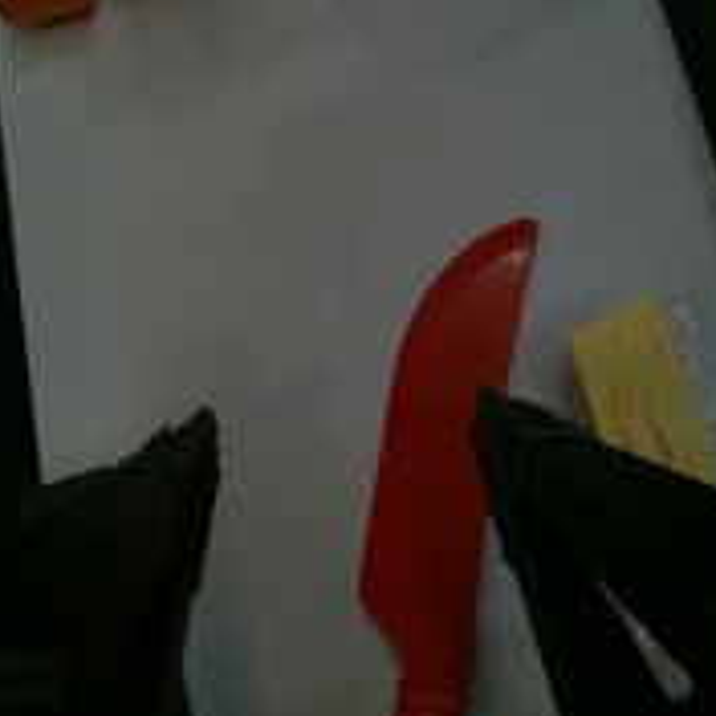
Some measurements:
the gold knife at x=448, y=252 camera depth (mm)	not in the image
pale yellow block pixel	x=652, y=384
